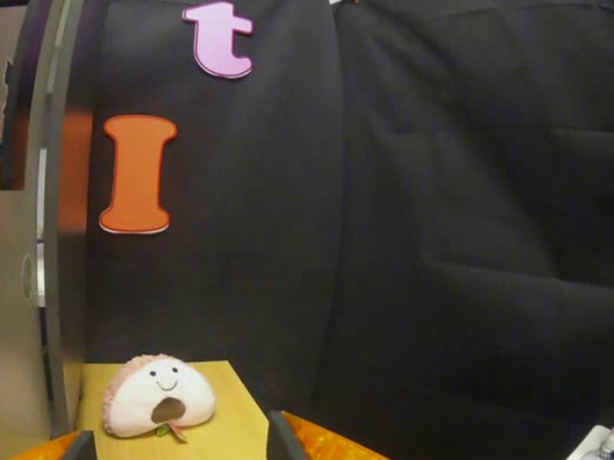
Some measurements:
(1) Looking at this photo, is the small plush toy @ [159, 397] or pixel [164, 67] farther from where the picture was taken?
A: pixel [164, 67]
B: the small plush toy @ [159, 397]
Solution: A
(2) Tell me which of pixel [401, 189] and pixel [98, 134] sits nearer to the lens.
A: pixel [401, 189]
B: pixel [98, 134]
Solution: B
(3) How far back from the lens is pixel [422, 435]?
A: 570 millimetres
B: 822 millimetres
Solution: B
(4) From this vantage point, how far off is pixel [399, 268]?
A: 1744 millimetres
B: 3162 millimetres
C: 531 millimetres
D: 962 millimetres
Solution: D
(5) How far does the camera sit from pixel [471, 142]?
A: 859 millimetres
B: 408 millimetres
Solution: A
